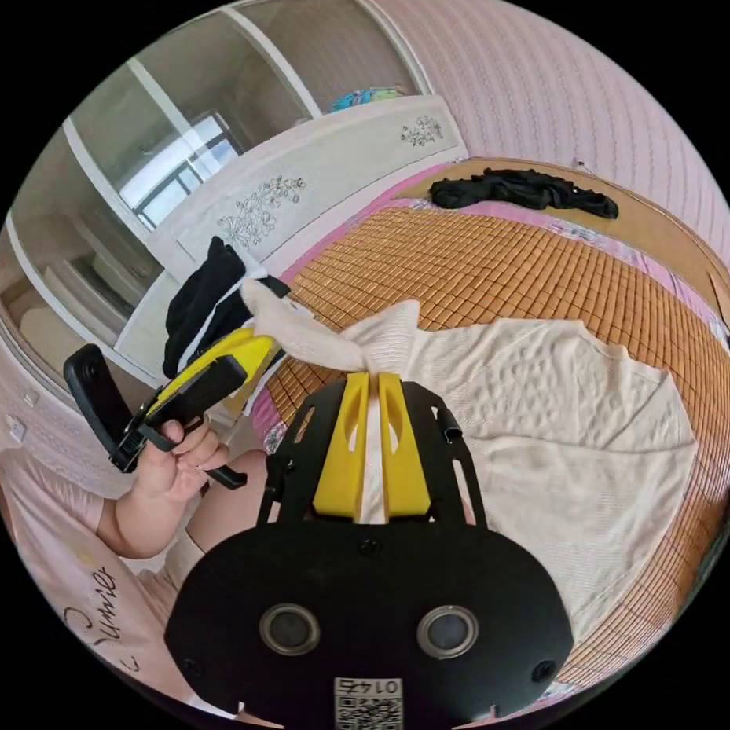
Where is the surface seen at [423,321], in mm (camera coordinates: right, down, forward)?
(115, -85, 419)

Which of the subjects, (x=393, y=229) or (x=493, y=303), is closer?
(x=493, y=303)

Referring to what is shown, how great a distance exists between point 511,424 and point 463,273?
0.347 m

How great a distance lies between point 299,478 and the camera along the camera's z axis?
0.064 metres

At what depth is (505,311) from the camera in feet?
1.161

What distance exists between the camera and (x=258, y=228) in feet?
2.374

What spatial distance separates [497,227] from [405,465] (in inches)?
27.69

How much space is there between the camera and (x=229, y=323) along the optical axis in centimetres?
40.4

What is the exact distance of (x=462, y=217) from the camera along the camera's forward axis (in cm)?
58.2

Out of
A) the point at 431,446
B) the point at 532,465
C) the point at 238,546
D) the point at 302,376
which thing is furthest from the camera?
the point at 302,376

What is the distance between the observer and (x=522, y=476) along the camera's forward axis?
0.702 ft

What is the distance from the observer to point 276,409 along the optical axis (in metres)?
0.465

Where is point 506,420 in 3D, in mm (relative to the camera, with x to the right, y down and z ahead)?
(195, 74, 261)

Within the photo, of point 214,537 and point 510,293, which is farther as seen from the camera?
point 510,293

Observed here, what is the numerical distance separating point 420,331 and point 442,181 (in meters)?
0.750

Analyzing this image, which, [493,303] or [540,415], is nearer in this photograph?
[540,415]

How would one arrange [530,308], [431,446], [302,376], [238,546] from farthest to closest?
[302,376]
[530,308]
[431,446]
[238,546]

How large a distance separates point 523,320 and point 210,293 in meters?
0.592

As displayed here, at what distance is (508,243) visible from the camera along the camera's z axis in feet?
1.456

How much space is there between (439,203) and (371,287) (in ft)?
1.606

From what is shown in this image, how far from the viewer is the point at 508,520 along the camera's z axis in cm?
19.2

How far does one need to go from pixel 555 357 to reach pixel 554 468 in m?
0.170

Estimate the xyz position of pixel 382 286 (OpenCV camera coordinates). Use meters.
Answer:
(0.043, -0.197, 0.532)
